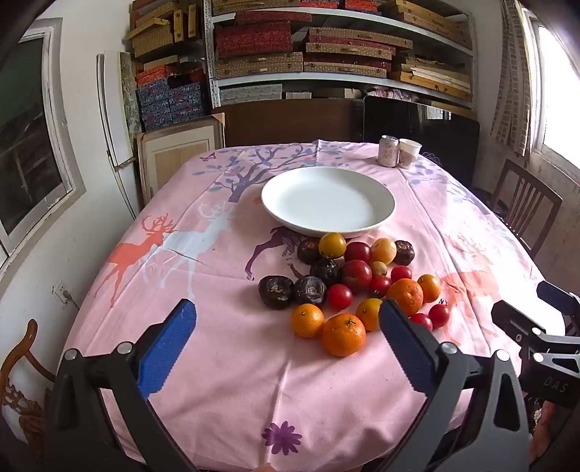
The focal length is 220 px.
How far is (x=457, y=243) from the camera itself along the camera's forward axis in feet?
1.07

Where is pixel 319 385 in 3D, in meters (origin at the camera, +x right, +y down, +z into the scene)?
(0.031, 0.138, 0.177)

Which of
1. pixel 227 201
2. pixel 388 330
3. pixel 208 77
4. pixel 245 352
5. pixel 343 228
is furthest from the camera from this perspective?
pixel 208 77

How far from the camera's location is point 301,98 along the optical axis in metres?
1.19

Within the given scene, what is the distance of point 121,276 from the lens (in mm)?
286

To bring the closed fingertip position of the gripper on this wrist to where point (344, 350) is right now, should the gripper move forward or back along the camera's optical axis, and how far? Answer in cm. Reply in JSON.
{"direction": "forward", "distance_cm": 5.9}

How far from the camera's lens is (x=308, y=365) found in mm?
196

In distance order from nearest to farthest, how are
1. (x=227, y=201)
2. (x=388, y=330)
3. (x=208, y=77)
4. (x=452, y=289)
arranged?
(x=388, y=330), (x=452, y=289), (x=227, y=201), (x=208, y=77)

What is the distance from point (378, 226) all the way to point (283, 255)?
0.15 m

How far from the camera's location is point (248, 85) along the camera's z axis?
116.7cm

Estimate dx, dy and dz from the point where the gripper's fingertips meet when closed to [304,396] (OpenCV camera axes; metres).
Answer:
(0.016, 0.110, 0.037)

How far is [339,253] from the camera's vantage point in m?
0.29

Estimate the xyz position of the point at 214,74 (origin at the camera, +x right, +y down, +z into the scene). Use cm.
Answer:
(-44.6, -101.1, 104.7)

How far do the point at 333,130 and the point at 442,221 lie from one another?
1.08m

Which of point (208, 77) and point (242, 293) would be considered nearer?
point (242, 293)

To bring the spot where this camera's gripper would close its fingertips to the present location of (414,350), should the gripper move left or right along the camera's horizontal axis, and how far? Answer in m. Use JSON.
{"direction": "right", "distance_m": 0.049}

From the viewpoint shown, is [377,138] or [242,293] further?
[377,138]

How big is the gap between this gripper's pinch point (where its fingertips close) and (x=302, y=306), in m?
0.10

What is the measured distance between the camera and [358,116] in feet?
3.92

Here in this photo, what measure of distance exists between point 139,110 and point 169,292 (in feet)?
5.43

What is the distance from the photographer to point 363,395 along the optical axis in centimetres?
16.3

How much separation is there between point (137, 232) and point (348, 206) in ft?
1.41

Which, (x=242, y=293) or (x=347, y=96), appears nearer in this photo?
(x=242, y=293)

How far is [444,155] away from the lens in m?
1.19

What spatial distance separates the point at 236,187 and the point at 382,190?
333mm

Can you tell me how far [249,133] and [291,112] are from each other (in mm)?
289

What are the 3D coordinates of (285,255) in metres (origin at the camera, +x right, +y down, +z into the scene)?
(-0.001, 0.024, 0.333)
